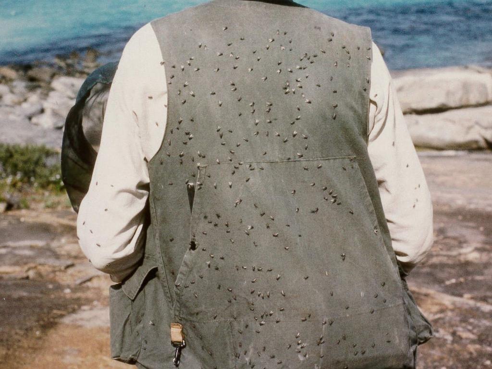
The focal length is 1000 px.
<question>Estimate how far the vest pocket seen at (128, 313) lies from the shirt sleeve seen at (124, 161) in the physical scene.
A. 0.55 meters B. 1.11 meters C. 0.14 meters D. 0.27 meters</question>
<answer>D. 0.27 meters</answer>
